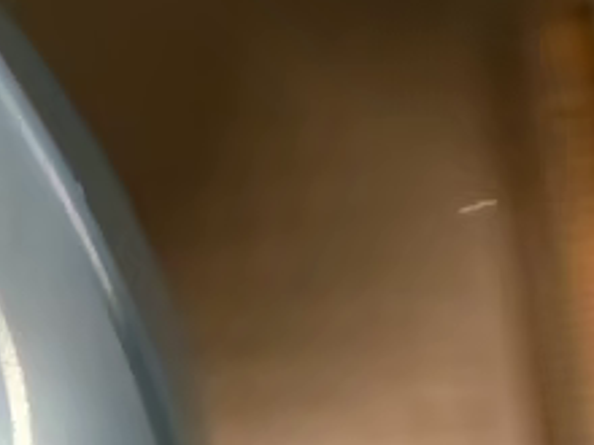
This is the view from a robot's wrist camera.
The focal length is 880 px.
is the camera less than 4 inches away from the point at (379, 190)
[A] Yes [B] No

B

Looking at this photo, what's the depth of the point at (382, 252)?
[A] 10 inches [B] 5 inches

A

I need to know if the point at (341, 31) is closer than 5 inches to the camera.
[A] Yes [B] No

B

